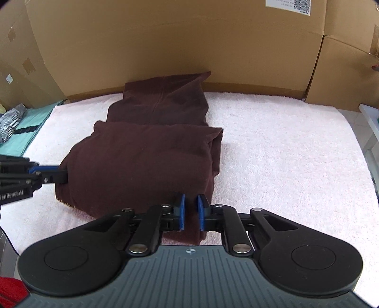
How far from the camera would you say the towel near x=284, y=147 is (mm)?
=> It's roughly 239 mm from the lens.
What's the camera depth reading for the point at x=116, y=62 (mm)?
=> Its depth is about 320 mm.
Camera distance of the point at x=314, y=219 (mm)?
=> 166 mm from the camera.
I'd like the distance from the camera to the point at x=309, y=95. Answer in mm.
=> Approximately 294 mm.
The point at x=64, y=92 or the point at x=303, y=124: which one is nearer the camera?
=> The point at x=303, y=124 is nearer.
